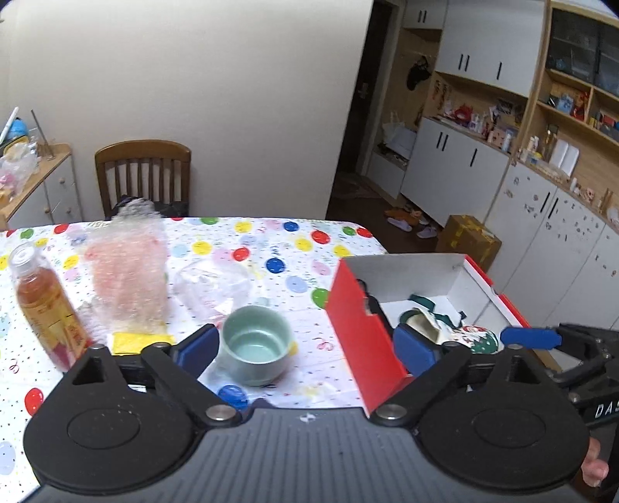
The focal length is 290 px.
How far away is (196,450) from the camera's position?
0.150 feet

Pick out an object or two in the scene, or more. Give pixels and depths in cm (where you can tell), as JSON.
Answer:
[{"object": "red cardboard box", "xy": [360, 329], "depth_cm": 36.9}, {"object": "green mug", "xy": [254, 348], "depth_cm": 38.3}, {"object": "balloon-print cloth", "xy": [271, 240], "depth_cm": 62.2}, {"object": "yellow sponge", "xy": [140, 342]}, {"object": "amber bottle", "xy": [47, 309]}]

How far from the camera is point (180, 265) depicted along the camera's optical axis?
504mm

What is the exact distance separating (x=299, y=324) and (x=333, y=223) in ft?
1.151

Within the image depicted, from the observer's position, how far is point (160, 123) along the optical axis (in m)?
1.008

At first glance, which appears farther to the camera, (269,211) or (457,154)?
(457,154)

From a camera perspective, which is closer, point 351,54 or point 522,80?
point 351,54

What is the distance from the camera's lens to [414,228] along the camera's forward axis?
2500 mm

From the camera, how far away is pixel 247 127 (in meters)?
1.166

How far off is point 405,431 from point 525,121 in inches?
87.01

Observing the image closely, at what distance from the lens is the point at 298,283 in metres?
0.531

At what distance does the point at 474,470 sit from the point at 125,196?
1.392 metres

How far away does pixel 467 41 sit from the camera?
1.555 m

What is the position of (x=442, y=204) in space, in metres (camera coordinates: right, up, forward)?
(1.141, 0.449, 2.215)

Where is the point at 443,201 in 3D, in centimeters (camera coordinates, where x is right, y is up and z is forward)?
(114.8, 47.4, 220.2)

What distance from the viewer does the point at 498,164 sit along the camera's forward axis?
5.397 ft

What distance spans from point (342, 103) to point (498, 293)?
5.413 feet

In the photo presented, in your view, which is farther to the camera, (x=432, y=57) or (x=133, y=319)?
(x=432, y=57)
